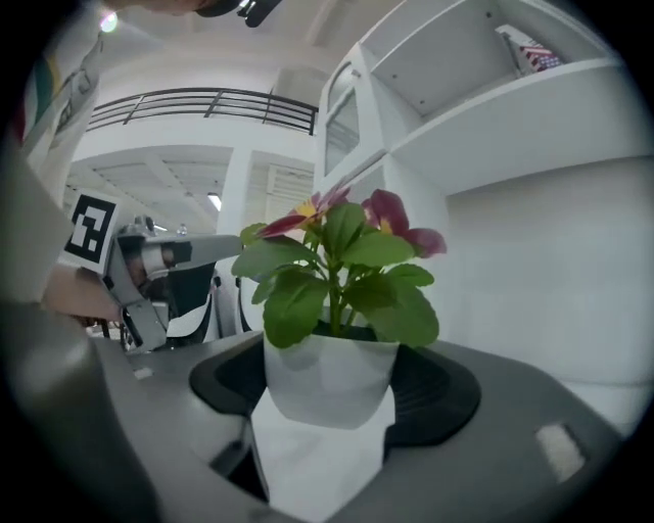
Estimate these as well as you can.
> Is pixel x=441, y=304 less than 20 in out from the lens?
yes
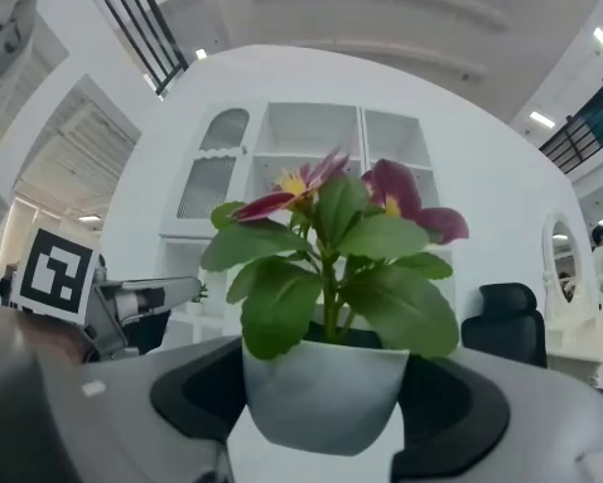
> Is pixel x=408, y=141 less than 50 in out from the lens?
yes
